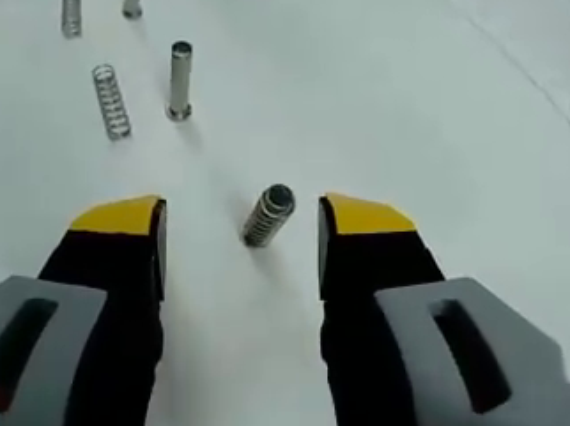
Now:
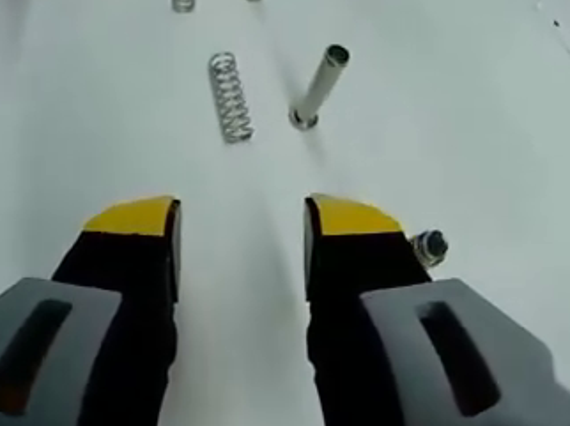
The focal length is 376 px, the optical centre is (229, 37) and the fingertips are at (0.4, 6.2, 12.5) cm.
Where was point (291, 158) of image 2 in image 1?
[168, 147]
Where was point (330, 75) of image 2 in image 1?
[180, 67]
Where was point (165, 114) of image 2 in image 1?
[61, 124]
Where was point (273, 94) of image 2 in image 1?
[152, 96]
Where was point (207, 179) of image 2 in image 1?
[98, 173]
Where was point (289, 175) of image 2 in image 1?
[168, 162]
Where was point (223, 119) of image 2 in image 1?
[108, 122]
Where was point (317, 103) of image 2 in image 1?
[183, 96]
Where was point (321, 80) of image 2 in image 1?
[175, 74]
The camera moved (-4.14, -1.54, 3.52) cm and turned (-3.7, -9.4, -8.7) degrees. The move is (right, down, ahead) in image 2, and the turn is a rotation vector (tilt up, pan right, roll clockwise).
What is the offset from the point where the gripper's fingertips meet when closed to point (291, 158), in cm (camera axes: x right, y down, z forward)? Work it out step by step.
In image 1: (168, 147)
Lens distortion: too large to triangulate
Estimated depth: about 19.0 cm
Right of the camera: about 3.3 cm
Down from the camera: about 6.4 cm
From the fingertips = (right, down, depth) - fingertips = (3.3, 6.4, 19.0) - (0.4, 6.2, 12.5) = (2.9, 0.2, 6.5) cm
Between the fingers? no
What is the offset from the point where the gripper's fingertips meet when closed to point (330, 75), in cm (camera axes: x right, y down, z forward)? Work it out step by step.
In image 1: (180, 67)
Lens distortion: small
Corrected for the turn = (180, 67) rotated by (3.7, 9.4, 8.7) degrees = (240, 40)
Disparity in x = 240 - 330 = -90 px
Pixels from centre = 240 - 229 = 11 px
Depth = (focal length * move right - pixels from centre * move ahead) / disparity = (376 * (-4.14) - 11 * 3.52) / (-90) = (-1556.64 - 38.72) / (-90) = -1595.36 / (-90) = 17.7 cm
Right of the camera = (x - centre x) * depth / focal length = (330 - 229) * 17.7 / 376 = 4.8 cm
Down from the camera = (y - centre y) * depth / focal length = (75 - 37) * 17.7 / 376 = 1.8 cm
From the fingertips = (right, down, depth) - fingertips = (4.8, 1.8, 17.7) - (0.4, 6.2, 12.5) = (4.4, -4.4, 5.2) cm
Between the fingers? no
